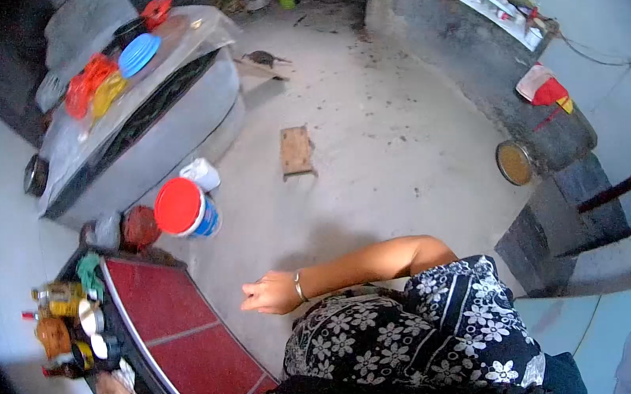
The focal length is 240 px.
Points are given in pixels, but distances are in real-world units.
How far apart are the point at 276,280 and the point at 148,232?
49.84 inches

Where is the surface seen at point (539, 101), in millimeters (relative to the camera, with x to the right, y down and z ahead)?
(1584, -676, 1057)

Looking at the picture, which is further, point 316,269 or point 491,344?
point 316,269

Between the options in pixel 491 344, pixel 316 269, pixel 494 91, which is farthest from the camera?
pixel 494 91

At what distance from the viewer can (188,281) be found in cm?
124.7

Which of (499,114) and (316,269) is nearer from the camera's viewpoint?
(316,269)

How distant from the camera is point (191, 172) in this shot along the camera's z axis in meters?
1.290

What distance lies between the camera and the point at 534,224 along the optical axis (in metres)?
1.319

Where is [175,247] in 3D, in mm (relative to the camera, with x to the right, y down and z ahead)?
(-878, 315, 1309)

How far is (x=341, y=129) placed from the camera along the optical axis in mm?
1602

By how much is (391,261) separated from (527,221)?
5.856 feet

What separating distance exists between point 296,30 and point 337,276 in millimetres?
2288

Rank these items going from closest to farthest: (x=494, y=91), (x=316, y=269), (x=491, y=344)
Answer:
(x=491, y=344) < (x=316, y=269) < (x=494, y=91)

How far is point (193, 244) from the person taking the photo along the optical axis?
1387mm

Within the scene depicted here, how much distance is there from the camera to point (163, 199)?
1239 mm

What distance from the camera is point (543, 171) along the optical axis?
1.257 m

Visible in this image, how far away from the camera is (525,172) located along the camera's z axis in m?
1.343

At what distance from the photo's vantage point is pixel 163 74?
81.7cm

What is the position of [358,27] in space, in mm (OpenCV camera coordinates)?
(385, -1593, 1841)

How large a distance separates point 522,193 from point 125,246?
9.056 ft

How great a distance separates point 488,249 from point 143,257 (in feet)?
7.305

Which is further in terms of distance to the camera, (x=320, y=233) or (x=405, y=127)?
(x=405, y=127)

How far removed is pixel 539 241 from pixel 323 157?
1865mm
